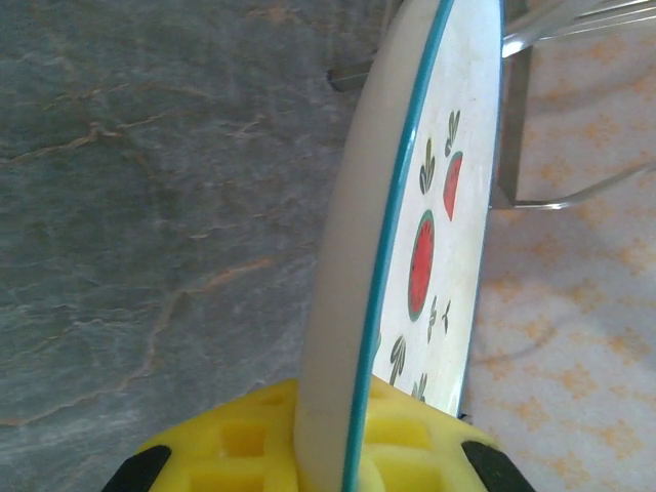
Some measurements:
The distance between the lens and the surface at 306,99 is 0.301 meters.
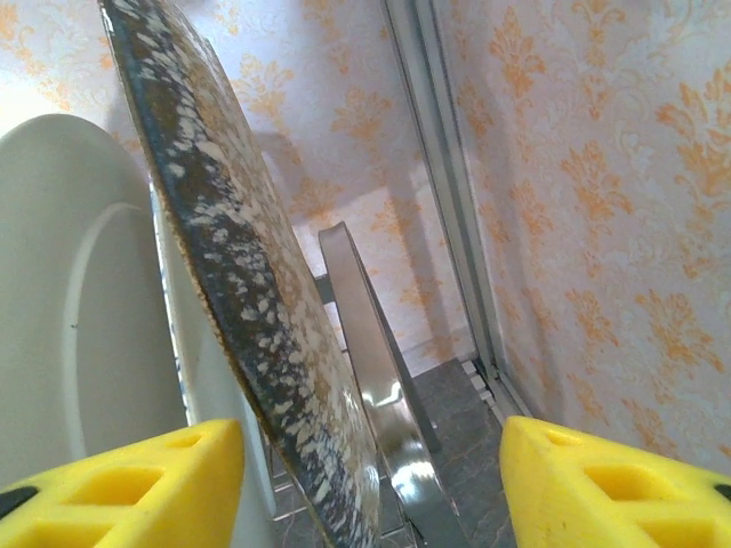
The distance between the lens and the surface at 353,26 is 0.366 meters.
